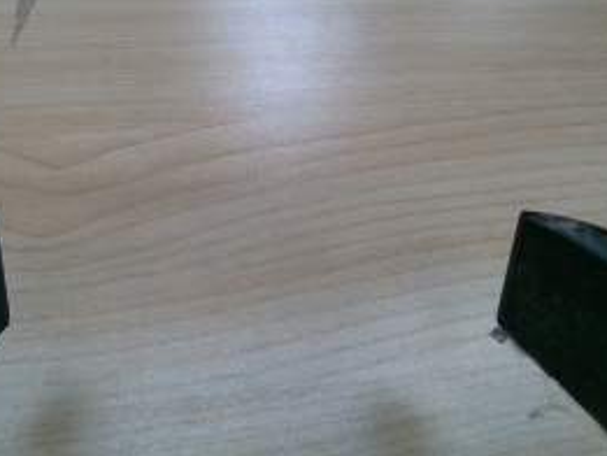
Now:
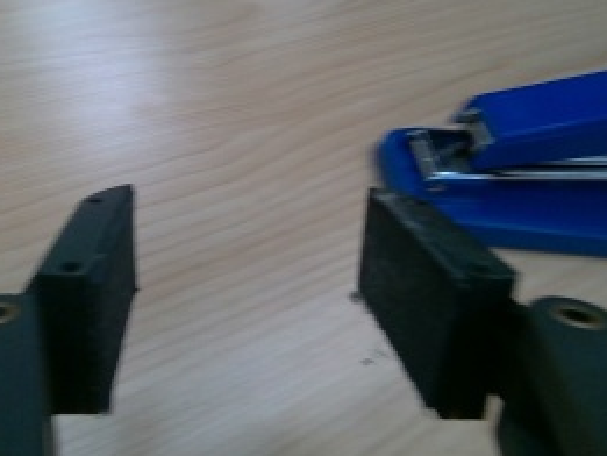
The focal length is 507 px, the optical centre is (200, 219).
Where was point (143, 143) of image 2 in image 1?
[586, 80]
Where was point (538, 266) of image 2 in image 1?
out of view
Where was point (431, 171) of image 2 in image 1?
out of view
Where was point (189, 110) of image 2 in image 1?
out of view
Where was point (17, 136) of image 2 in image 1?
[445, 50]
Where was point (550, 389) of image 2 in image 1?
on the gripper
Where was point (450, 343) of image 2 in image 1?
on the gripper
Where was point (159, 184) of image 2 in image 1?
out of view
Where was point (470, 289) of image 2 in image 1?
on the gripper
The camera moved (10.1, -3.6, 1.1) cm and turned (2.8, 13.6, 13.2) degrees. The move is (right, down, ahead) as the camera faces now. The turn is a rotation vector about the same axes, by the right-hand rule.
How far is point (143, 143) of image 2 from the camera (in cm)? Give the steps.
Same point in image 1: (586, 80)
Lens distortion: small
Corrected for the turn = (586, 80) rotated by (-2.8, -13.6, -13.2) degrees = (388, 62)
Disparity in x = 388 - 143 = 245 px
Pixels from centre = 388 - 200 = 188 px
Depth = (focal length * move right - pixels from centre * move ahead) / disparity = (507 * 10.1 - 188 * 1.1) / 245 = (5120.7 - 206.8) / 245 = 4913.9 / 245 = 20.1 cm
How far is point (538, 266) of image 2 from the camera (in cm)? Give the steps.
Same point in image 1: out of view, so can't triangulate
Estimated depth: about 17.0 cm
